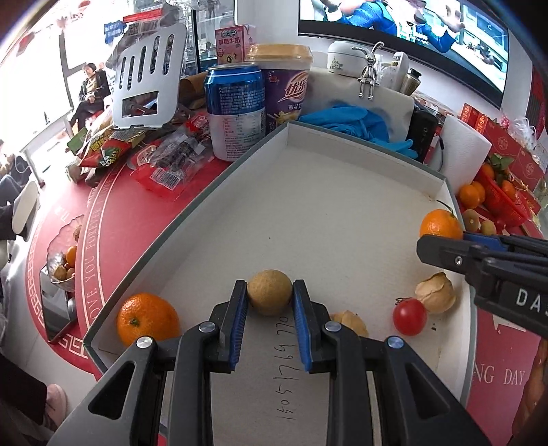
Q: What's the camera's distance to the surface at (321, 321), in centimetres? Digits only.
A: 8.4
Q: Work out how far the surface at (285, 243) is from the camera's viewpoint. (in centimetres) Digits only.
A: 15.3
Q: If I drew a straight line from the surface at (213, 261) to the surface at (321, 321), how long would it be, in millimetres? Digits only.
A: 87
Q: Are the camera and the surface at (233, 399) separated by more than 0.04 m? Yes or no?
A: Yes
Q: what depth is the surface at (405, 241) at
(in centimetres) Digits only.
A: 15.4
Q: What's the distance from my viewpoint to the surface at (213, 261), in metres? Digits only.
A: 0.143
